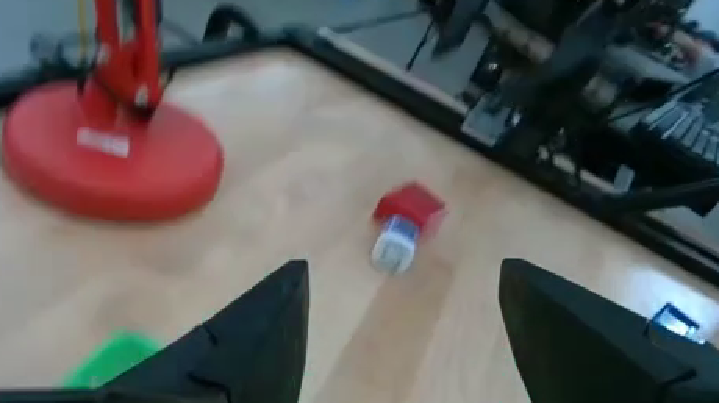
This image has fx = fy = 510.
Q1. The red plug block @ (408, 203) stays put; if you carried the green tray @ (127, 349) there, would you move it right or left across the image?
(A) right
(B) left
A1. A

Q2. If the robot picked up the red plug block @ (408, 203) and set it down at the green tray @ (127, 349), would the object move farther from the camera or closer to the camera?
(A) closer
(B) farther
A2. A

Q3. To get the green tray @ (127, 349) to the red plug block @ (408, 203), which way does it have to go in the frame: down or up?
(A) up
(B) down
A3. A

